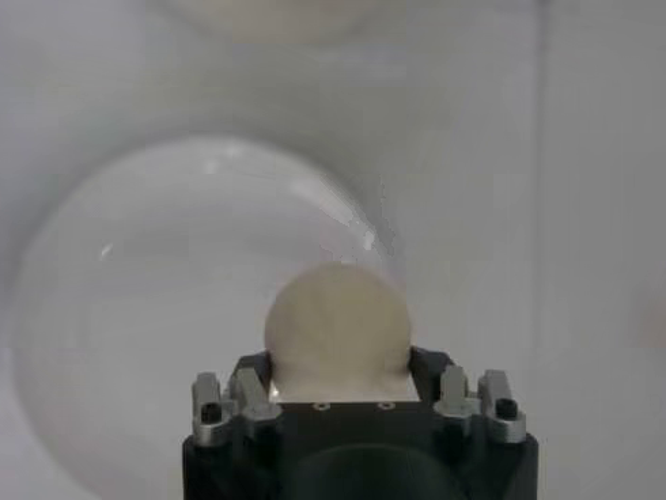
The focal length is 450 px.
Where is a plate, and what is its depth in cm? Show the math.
Pixel: (128, 313)
Edge pixels: (42, 439), (294, 156)
Apparent size = sqrt((294 - 42)^2 + (439 - 156)^2) = 379 px
Real size: about 30.1 cm
Distance from the camera = focal length * real size / apparent size = 450 * 30.1 / 379 = 35.7 cm
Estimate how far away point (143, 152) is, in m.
0.342
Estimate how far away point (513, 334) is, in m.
0.489
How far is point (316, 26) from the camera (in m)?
0.412
